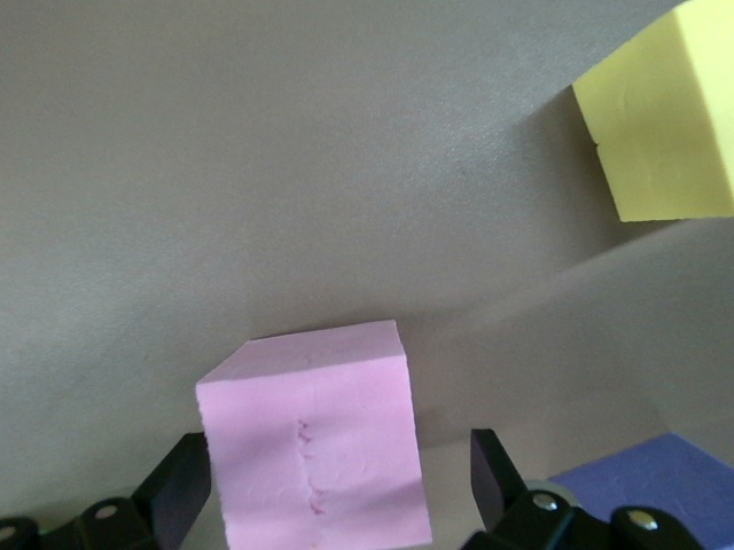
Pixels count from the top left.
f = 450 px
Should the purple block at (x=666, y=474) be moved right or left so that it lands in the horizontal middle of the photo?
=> left
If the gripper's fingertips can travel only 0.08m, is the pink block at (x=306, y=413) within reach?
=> yes
